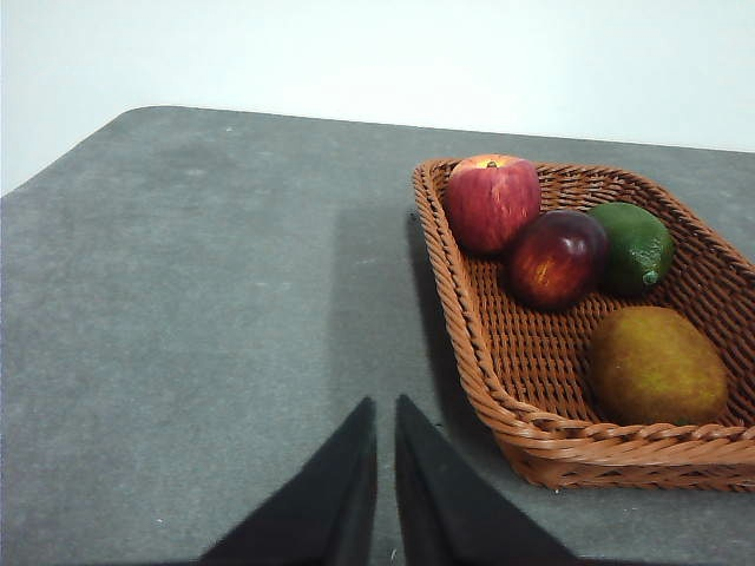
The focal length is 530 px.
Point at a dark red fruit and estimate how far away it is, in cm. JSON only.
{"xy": [557, 256], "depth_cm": 32.1}
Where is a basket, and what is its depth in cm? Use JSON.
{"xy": [473, 354], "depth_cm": 22.7}
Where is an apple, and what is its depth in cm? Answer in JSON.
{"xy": [492, 203], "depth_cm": 36.4}
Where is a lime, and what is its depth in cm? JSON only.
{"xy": [635, 244], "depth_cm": 34.3}
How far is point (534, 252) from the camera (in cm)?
32.9
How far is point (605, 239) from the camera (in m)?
0.335
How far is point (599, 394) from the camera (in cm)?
27.2
